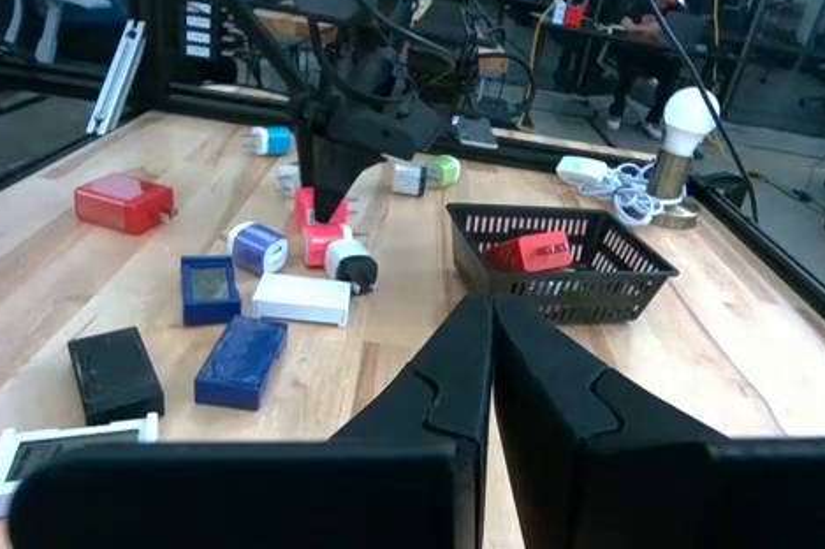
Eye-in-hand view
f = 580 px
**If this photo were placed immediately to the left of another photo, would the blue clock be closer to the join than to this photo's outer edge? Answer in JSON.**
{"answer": "no"}

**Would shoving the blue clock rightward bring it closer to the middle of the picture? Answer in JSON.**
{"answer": "yes"}

